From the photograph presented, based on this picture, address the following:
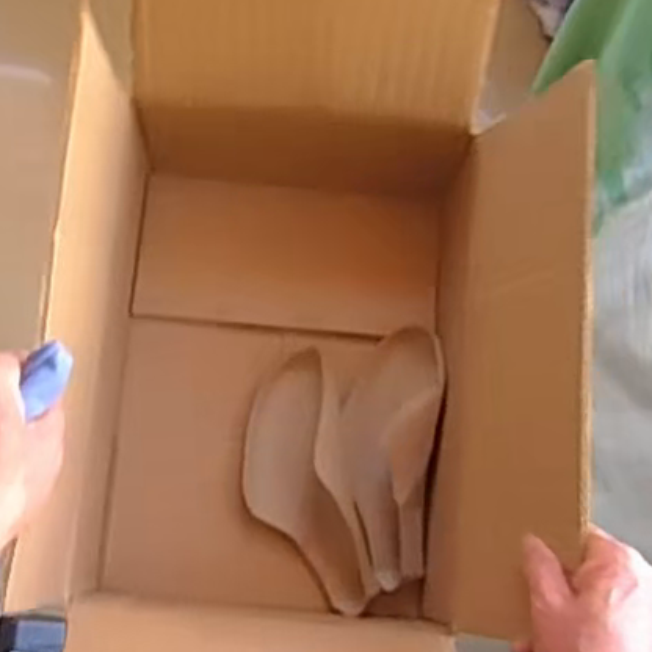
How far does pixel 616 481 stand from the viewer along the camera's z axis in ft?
3.45

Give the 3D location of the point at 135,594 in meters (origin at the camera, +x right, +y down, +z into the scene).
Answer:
(-0.144, 0.203, 0.765)

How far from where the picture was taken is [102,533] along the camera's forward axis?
77.0 centimetres

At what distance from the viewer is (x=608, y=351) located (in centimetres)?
107.6

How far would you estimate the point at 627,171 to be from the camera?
110.7 cm

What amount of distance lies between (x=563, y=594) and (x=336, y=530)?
0.797ft

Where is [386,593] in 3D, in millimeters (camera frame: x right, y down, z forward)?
(46, 204, 774)

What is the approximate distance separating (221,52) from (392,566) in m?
0.39

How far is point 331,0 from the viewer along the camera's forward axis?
0.68m

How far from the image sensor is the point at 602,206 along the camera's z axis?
1.16 m

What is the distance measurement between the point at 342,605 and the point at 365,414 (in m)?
0.14

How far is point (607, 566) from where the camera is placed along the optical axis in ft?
1.73

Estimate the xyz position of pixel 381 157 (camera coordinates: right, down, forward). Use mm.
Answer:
(43, -129, 786)

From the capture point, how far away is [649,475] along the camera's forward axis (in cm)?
95.7

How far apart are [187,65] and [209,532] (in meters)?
0.34

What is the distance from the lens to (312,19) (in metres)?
0.69
